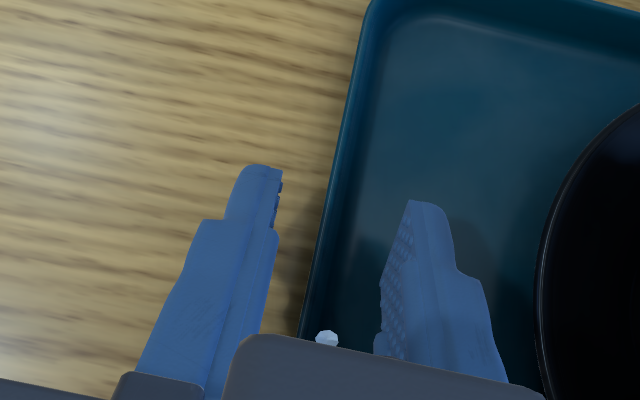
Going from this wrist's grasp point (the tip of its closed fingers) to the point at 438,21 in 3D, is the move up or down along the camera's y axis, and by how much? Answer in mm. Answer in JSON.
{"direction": "up", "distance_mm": 70}

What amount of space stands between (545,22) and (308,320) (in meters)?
0.131

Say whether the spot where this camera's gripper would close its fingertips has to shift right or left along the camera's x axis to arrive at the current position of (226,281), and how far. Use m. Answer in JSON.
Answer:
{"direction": "left", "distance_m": 0.021}

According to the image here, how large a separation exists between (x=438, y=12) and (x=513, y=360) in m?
0.119

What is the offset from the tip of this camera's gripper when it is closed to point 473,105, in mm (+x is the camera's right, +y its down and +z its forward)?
(48, -39, 40)

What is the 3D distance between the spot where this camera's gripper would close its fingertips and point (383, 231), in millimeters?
31

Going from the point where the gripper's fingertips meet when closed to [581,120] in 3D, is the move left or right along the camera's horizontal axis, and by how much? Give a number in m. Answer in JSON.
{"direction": "right", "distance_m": 0.086}

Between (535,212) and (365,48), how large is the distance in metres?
0.077

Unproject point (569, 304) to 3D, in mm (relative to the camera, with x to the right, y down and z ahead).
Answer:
(72, 30, 168)

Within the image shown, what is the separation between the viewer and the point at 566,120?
20.1 cm

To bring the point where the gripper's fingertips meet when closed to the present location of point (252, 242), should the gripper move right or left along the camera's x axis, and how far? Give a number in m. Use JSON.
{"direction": "left", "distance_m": 0.018}

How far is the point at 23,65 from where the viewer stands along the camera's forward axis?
0.187m

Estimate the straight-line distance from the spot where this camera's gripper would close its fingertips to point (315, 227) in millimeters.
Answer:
28

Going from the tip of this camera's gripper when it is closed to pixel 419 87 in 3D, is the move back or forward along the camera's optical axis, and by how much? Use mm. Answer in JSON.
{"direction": "forward", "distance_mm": 40}

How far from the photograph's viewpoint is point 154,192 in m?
0.183

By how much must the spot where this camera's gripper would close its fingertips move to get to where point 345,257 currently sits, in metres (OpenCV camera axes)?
(0.004, 0.011, 0.023)

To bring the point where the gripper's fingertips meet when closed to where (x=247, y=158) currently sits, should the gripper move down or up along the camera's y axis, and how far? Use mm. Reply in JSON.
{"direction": "up", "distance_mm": 21}

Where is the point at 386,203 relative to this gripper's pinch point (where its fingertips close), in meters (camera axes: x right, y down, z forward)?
(0.017, -0.006, 0.029)

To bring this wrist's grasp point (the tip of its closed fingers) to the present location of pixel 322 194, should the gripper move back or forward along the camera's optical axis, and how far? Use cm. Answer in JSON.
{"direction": "forward", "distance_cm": 3.0}

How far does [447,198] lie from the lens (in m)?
0.190
